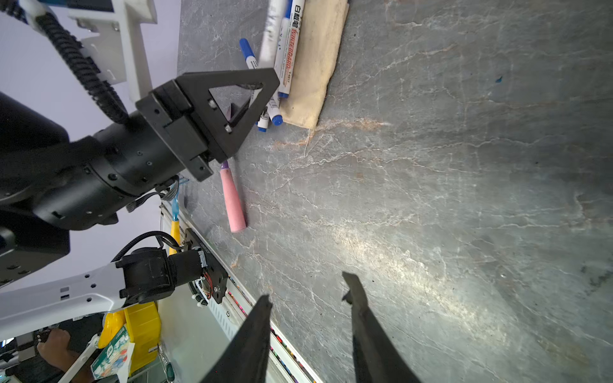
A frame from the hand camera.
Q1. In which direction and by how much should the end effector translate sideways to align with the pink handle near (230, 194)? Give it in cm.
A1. 12.7 centimeters to the left

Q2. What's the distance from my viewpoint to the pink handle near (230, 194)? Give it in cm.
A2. 35.5 centimeters

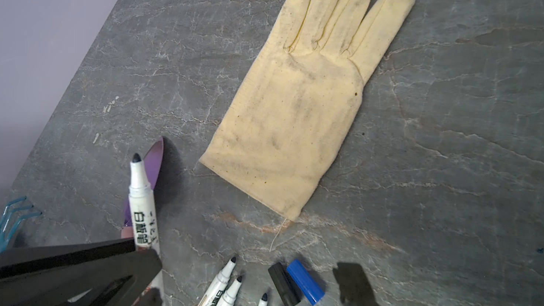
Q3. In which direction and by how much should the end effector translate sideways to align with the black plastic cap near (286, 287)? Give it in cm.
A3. 2.8 centimeters to the right

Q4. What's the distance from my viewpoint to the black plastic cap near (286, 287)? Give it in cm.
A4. 20.9 centimeters

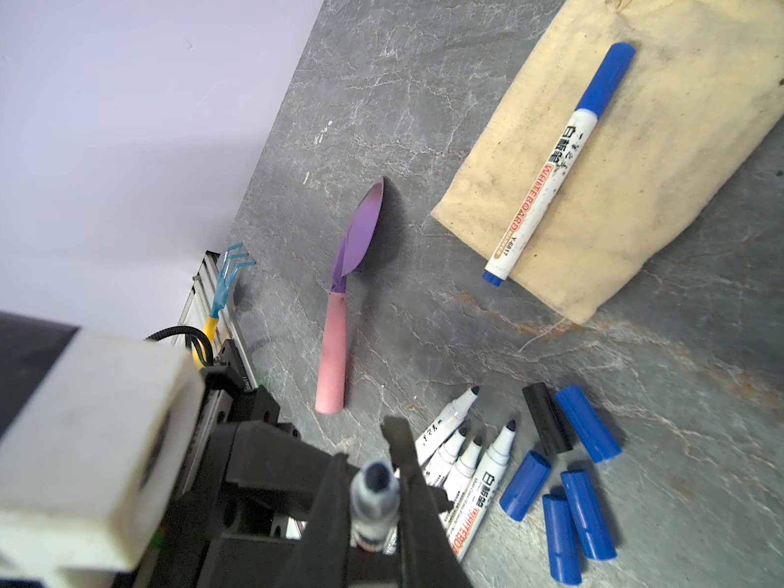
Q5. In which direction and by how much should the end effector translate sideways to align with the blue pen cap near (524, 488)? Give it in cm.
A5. 8.5 centimeters to the right

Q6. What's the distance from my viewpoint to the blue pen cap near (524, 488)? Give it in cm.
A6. 18.1 centimeters

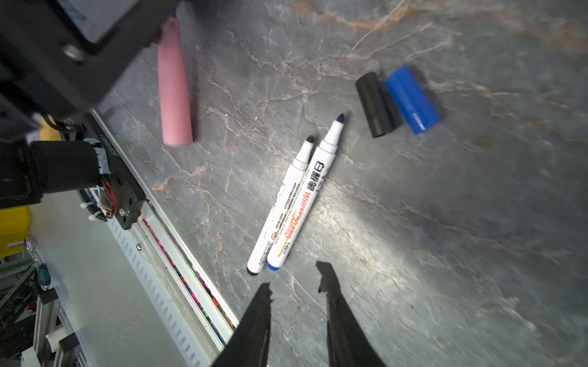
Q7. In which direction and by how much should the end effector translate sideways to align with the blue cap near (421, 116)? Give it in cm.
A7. 6.7 centimeters to the right

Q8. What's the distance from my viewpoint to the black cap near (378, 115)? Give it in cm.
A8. 11.8 centimeters

